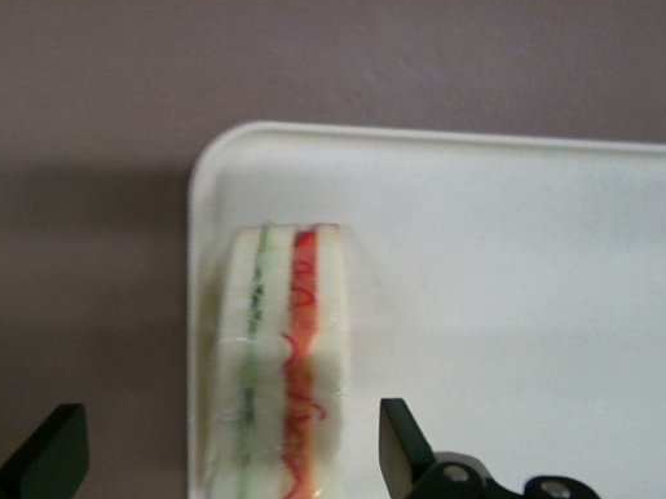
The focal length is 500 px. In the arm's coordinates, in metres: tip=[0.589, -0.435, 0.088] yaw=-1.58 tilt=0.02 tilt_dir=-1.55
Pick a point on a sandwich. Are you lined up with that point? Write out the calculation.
Sandwich: pixel (279, 362)
Where the gripper would land: (267, 377)
Offset right in the picture ≈ 0.004 m
Offset up in the picture ≈ 0.005 m
Picture right, in the arm's axes = (cos(yaw), sin(yaw)) = (cos(-1.58), sin(-1.58)) = (-0.009, -1.000)
Picture up, in the arm's axes = (-sin(yaw), cos(yaw)) = (1.000, -0.009)
Move = offset right × picture right + offset up × picture up = 0.004 × (-0.009, -1.000) + 0.005 × (1.000, -0.009) = (0.005, -0.004) m
Target = tip + move = (0.589, -0.435) + (0.005, -0.004) = (0.594, -0.439) m
Length of the move = √(0.005² + (-0.004)²) = 0.006 m
Lined up (within 0.02 m)? 0.006 < 0.02, so yes
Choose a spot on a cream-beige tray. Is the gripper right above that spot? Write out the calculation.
Cream-beige tray: pixel (532, 285)
Where the gripper would land: (267, 377)
Offset right in the picture ≈ 0.127 m
Offset up in the picture ≈ 0.015 m
Picture right, in the arm's axes = (cos(yaw), sin(yaw)) = (cos(-1.58), sin(-1.58)) = (-0.009, -1.000)
Picture up, in the arm's axes = (-sin(yaw), cos(yaw)) = (1.000, -0.009)
Move = offset right × picture right + offset up × picture up = 0.127 × (-0.009, -1.000) + 0.015 × (1.000, -0.009) = (0.014, -0.127) m
Target = tip + move = (0.589, -0.435) + (0.014, -0.127) = (0.603, -0.562) m
Length of the move = √(0.014² + (-0.127)²) = 0.128 m
Lined up (within 0.02 m)? 0.128 ≥ 0.02, so no
